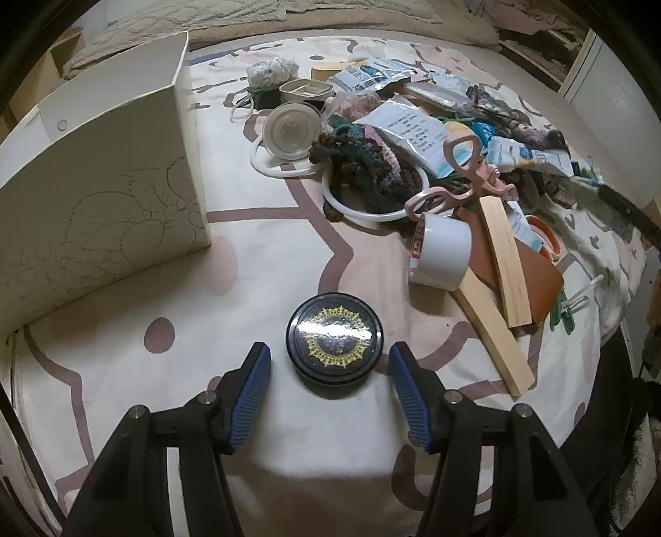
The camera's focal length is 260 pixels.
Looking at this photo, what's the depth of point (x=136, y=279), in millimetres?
137 mm

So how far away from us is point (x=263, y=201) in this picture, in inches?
7.1 in

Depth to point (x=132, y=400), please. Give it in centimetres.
9.9 cm

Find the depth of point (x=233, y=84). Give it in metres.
0.282 m

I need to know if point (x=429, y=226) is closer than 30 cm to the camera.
yes

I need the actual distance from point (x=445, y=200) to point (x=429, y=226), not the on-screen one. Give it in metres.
0.050 m

